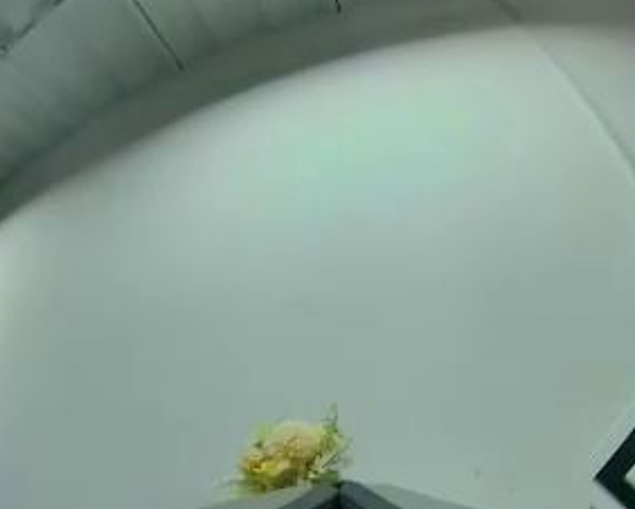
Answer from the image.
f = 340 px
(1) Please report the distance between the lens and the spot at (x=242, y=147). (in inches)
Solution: 39.9
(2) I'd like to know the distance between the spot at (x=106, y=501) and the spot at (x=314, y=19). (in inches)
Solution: 69.5
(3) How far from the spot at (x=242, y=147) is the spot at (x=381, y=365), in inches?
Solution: 29.8
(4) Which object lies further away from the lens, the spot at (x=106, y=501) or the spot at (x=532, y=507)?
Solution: spot at (x=106, y=501)
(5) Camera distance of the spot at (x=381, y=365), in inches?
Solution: 23.1
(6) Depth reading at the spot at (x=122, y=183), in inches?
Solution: 46.1
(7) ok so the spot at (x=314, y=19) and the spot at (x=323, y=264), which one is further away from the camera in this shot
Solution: spot at (x=314, y=19)
